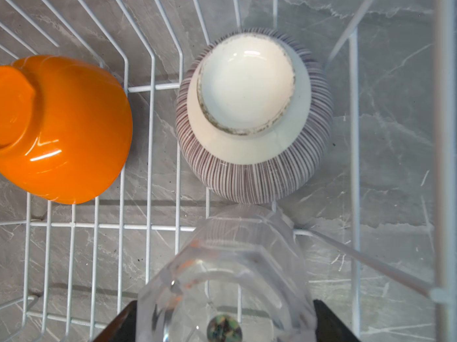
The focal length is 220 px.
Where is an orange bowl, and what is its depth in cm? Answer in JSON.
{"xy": [50, 113], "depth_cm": 14.2}
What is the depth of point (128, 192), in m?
0.214
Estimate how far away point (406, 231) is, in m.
0.165
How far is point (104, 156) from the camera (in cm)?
16.7
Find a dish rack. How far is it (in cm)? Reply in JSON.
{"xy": [440, 292], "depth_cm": 6.3}
